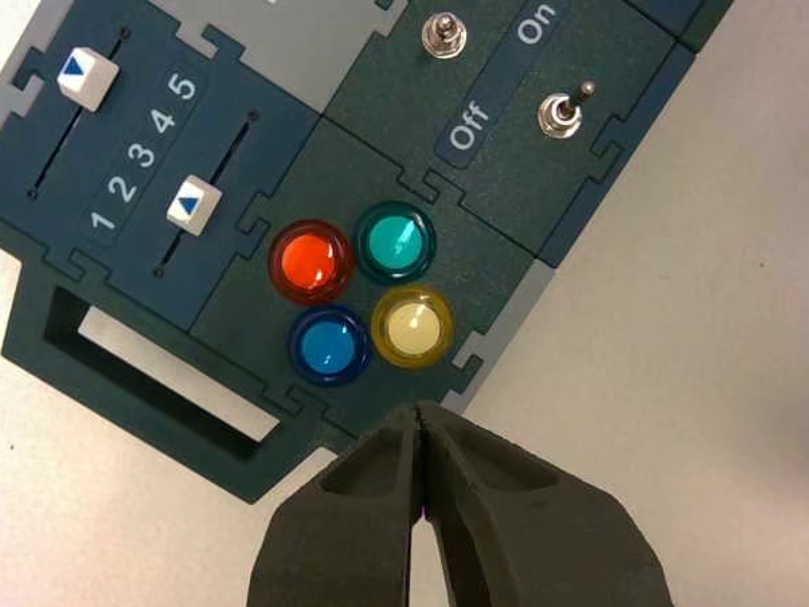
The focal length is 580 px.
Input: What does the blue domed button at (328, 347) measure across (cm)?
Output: 3.1 centimetres
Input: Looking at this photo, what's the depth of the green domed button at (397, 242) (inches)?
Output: 8.6 inches
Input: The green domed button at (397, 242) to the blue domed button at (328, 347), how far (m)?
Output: 0.048 metres
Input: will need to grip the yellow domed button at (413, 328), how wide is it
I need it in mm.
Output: 32 millimetres
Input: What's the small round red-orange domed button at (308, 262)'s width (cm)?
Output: 3.2 centimetres
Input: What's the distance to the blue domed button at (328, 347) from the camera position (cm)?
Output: 22.4 centimetres
